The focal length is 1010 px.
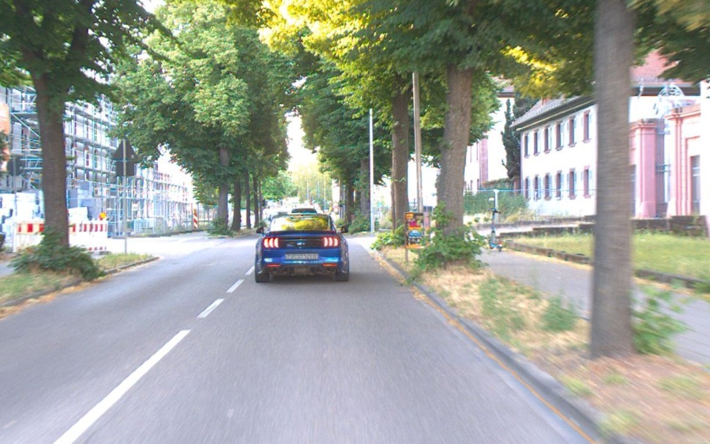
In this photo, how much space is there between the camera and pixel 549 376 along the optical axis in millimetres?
8862

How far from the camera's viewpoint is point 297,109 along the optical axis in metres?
68.5

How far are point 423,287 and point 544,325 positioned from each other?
656 cm

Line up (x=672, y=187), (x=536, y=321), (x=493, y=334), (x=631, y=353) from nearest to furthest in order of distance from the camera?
(x=631, y=353)
(x=493, y=334)
(x=536, y=321)
(x=672, y=187)

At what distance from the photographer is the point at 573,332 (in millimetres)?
11279

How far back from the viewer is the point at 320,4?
3150cm

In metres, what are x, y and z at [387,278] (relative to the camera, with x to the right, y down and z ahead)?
(0.72, 1.17, 21.97)

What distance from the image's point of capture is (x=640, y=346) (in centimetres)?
907

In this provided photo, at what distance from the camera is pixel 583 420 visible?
289 inches

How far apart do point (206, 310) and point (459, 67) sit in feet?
23.0

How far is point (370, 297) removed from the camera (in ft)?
58.0

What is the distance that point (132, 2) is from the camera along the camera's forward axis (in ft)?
72.2

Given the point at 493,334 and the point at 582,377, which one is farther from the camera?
the point at 493,334

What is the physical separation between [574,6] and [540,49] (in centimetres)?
123

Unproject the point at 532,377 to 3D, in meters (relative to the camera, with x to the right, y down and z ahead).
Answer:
(1.57, 1.31, 8.93)

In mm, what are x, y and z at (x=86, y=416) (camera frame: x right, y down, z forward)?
(-2045, 1408, 7682)

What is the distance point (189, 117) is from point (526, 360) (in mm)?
49110

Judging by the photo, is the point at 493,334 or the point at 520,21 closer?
the point at 493,334

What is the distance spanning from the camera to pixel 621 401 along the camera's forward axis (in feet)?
24.6

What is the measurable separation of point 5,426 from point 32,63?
601 inches

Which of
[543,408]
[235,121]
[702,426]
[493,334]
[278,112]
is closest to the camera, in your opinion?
[702,426]

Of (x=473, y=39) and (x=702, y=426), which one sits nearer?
(x=702, y=426)

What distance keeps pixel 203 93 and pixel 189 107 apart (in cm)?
458
